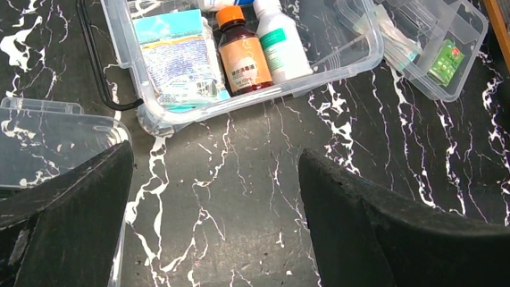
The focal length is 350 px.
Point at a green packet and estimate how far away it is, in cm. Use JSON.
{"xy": [445, 63], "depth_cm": 45.2}
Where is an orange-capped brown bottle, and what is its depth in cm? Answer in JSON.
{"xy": [244, 56], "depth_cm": 35.3}
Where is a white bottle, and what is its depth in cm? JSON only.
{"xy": [282, 44], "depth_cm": 36.8}
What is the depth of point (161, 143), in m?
0.358
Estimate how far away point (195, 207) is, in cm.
35.6
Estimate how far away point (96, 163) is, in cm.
11.7
